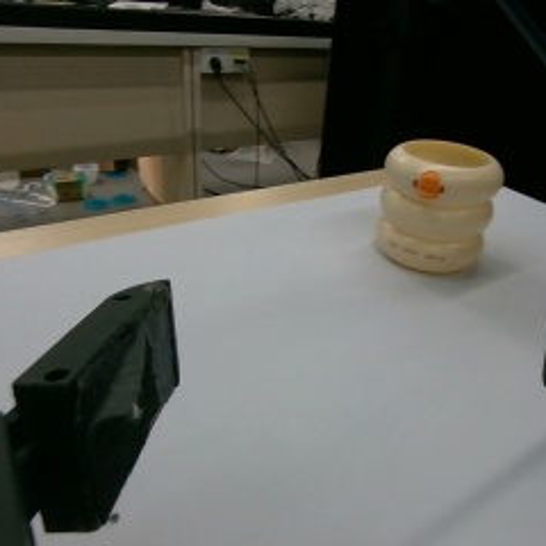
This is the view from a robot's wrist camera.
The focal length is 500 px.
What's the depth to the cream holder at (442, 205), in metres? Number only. 0.417
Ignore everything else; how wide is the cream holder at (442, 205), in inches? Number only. 3.9
